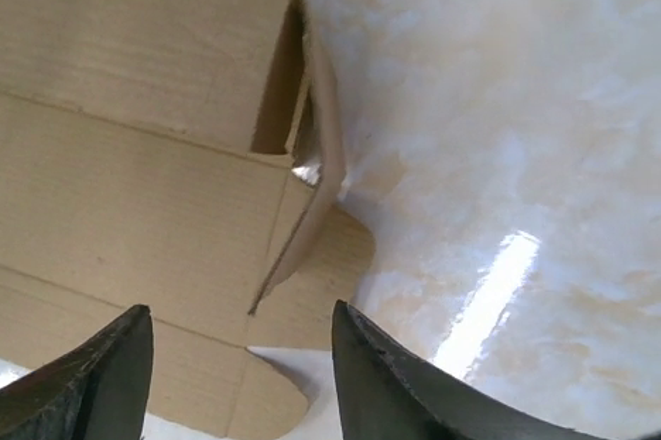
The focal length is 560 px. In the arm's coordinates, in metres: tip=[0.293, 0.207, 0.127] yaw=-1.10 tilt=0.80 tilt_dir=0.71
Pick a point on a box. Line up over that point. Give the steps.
Box: at (110, 164)
Going straight down, the gripper lands at: (304, 259)
Gap right in the image: about -0.098 m
Gap up in the image: about 0.044 m
Image right, in the arm's axes = (cos(yaw), sin(yaw)) = (cos(-1.10), sin(-1.10)) = (0.454, -0.891)
Image up, in the arm's axes = (-sin(yaw), cos(yaw)) = (0.891, 0.454)
Move = gap right * image right + gap up * image up = -0.098 * (0.454, -0.891) + 0.044 * (0.891, 0.454) = (-0.005, 0.107) m
New position = tip + move = (0.293, 0.207) + (-0.005, 0.107) = (0.288, 0.314) m
Length of the move = sqrt((-0.005)^2 + 0.107^2) = 0.107 m
Lined up before the move (within 0.02 m)? 0.107 >= 0.02, so no
